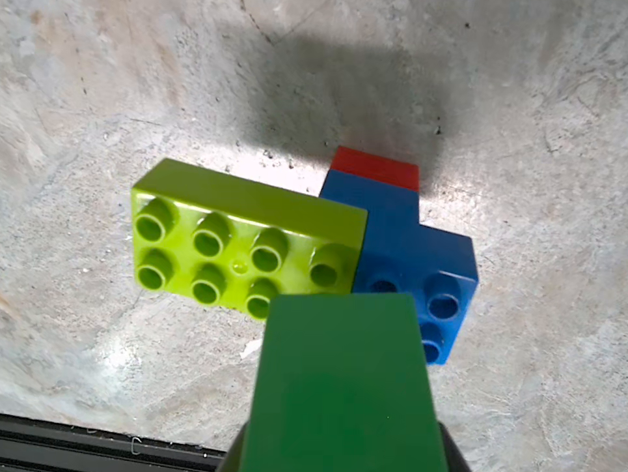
To wedge a folded napkin into the gap between the lime brick at (246, 228) and the red brick at (374, 167), which side of the lime brick at (246, 228) should it go against, from the camera's view: right or left? right
When the wrist drifts left in the image from above the dark green lego brick at (344, 405), is it going away from or toward the lime brick at (246, 228)? toward
For which would a laser rangefinder at the camera measure a longer light flight time: the red brick at (374, 167) or the dark green lego brick at (344, 405)? the red brick
